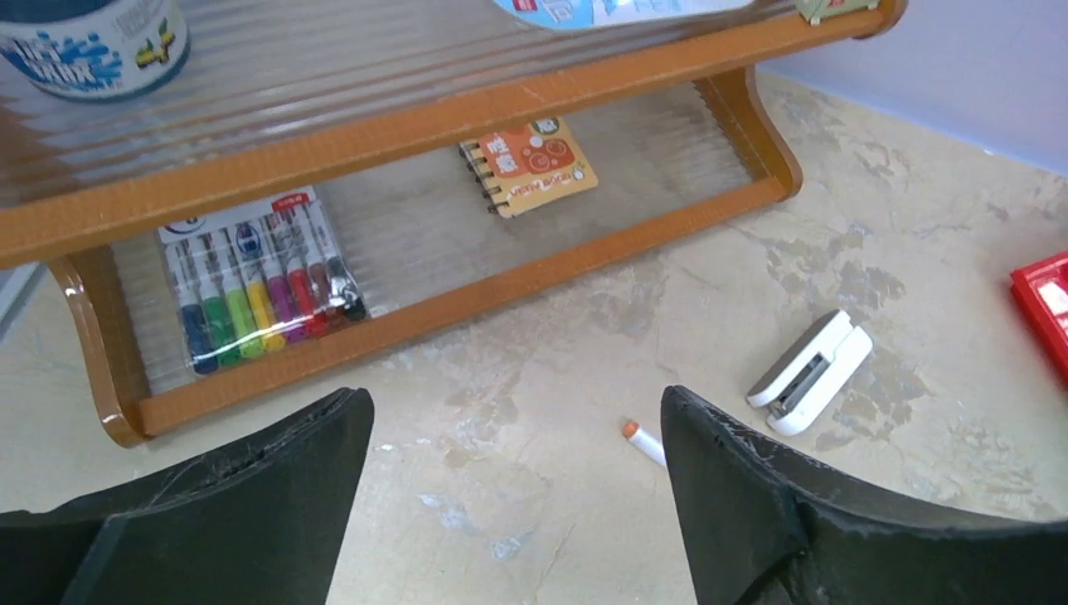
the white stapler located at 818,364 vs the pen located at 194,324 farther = white stapler
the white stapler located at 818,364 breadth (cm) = 4.2
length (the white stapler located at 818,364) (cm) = 9.8
